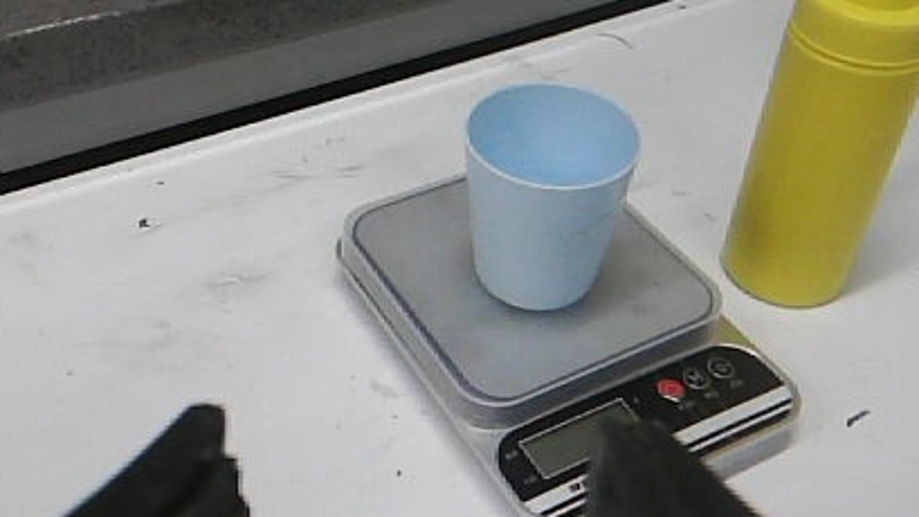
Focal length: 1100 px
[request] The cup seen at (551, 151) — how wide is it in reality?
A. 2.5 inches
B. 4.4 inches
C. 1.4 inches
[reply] A
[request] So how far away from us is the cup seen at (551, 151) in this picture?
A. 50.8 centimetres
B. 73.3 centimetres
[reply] A
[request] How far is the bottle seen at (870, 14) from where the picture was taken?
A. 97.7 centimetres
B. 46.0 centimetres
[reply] B
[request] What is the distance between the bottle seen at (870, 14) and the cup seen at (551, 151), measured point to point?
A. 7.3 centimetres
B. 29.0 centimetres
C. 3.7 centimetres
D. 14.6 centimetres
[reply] D
